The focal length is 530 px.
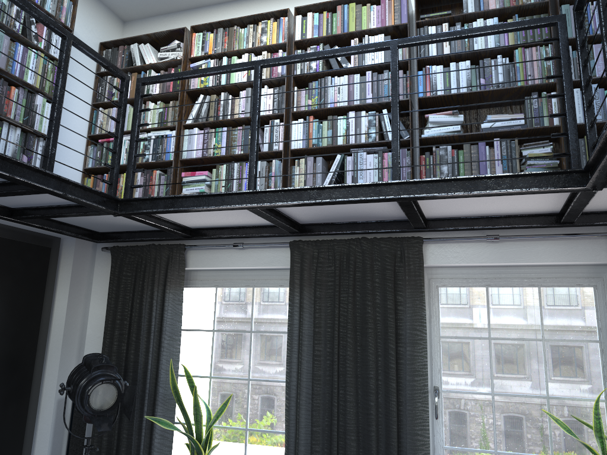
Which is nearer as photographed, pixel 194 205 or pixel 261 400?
pixel 194 205

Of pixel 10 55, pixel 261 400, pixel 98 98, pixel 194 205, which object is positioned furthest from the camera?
pixel 98 98

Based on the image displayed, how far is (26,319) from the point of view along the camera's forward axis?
385 cm

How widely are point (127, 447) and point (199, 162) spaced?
7.05ft

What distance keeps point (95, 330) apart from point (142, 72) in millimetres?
2145

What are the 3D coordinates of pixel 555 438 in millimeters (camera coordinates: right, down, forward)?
(1523, 1404, 3173)

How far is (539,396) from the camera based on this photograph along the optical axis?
3.24 m

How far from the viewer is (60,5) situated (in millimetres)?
3789

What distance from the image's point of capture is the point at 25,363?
150 inches

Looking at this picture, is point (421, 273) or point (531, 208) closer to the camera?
point (531, 208)

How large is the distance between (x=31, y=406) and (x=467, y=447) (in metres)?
3.08

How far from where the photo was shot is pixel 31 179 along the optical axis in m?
2.67

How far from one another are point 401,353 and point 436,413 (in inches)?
17.0

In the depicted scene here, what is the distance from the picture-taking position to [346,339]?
3444mm

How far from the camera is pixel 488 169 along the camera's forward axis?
10.7 feet

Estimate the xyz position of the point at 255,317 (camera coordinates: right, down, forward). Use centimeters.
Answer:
(-37, 84, 397)

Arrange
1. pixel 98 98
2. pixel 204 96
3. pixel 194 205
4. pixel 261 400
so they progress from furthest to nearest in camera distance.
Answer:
pixel 98 98
pixel 204 96
pixel 261 400
pixel 194 205

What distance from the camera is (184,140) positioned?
4068 millimetres

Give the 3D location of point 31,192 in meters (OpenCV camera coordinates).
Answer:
(-1.49, -0.07, 2.86)

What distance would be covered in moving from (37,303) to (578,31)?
12.9 feet

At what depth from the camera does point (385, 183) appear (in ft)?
9.01

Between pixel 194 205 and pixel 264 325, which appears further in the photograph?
pixel 264 325

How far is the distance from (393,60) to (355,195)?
79cm
